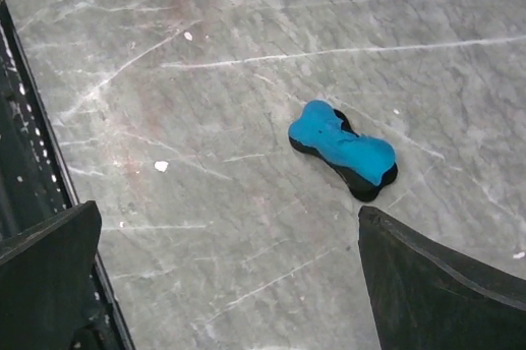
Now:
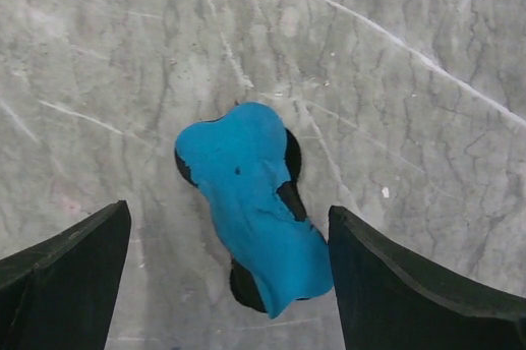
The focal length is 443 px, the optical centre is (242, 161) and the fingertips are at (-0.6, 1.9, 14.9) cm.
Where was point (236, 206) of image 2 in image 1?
[328, 145]
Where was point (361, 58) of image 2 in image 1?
[344, 64]
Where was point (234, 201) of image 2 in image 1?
[326, 144]
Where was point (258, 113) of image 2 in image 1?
[314, 104]
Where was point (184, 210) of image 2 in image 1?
[310, 172]
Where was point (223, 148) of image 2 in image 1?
[308, 125]
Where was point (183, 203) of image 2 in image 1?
[308, 170]
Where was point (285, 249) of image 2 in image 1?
[362, 152]
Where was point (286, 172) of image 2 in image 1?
[340, 119]
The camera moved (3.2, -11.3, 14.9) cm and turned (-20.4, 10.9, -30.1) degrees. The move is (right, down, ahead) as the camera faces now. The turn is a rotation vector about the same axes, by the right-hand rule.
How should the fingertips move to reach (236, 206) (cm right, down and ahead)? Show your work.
Same point in image 1: (328, 145)
Lens distortion: small
Corrected for the turn = (328, 145) rotated by (20.4, -10.9, 30.1) degrees = (287, 14)
Shift in y = 14 - 206 = -192 px
Pixels from centre = 14 - 161 = -147 px
Depth = (focal length × move down - pixels from centre × move ahead) / shift = (443 × (-11.3) - (-147) × 14.9) / (-192) = (-5005.9 - (-2190.3)) / (-192) = -2815.6 / (-192) = 14.7 cm
Right of the camera = (x - centre x) × depth / focal length = (236 - 242) × 14.7 / 443 = -0.2 cm
Down from the camera = (y - centre y) × depth / focal length = (206 - 161) × 14.7 / 443 = 1.5 cm
From the fingertips = (right, down, depth) - fingertips = (-0.2, 1.5, 14.7) - (-0.6, 1.9, 14.9) = (0.4, -0.4, -0.2) cm
Would closing now pinch that exact spot? yes
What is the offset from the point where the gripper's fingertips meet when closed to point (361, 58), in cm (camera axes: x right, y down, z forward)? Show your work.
Same point in image 1: (344, 64)
Lens distortion: small
Corrected for the turn = (344, 64) rotated by (20.4, -10.9, 30.1) degrees = (349, -56)
Shift in y = -56 - 58 = -114 px
Pixels from centre = -56 - 161 = -217 px
Depth = (focal length × move down - pixels from centre × move ahead) / shift = (443 × (-11.3) - (-217) × 14.9) / (-114) = (-5005.9 - (-3233.3)) / (-114) = -1772.6 / (-114) = 15.5 cm
Right of the camera = (x - centre x) × depth / focal length = (361 - 242) × 15.5 / 443 = 4.2 cm
Down from the camera = (y - centre y) × depth / focal length = (58 - 161) × 15.5 / 443 = -3.6 cm
From the fingertips = (right, down, depth) - fingertips = (4.2, -3.6, 15.5) - (-0.6, 1.9, 14.9) = (4.8, -5.5, 0.6) cm
Would closing now pinch that exact spot? no
